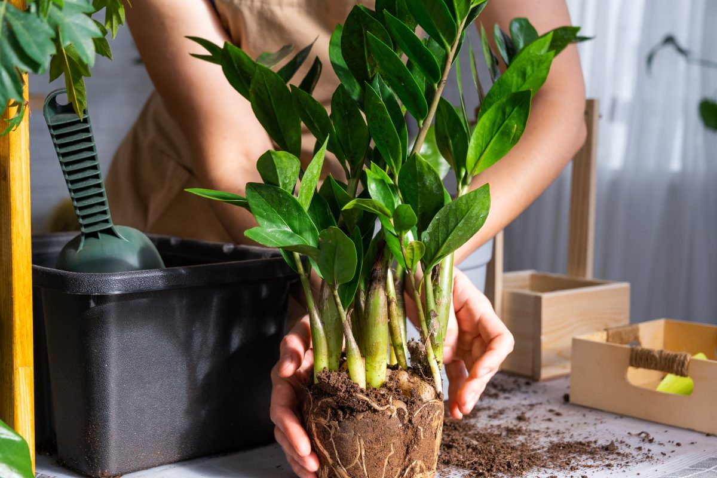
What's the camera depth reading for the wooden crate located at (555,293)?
131.7 centimeters
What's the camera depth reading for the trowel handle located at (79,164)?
89.0 centimeters
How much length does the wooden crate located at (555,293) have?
36.4 centimeters
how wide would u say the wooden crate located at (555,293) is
18.7 centimeters
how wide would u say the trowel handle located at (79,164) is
3.1 centimeters
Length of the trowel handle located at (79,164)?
12.5 centimeters
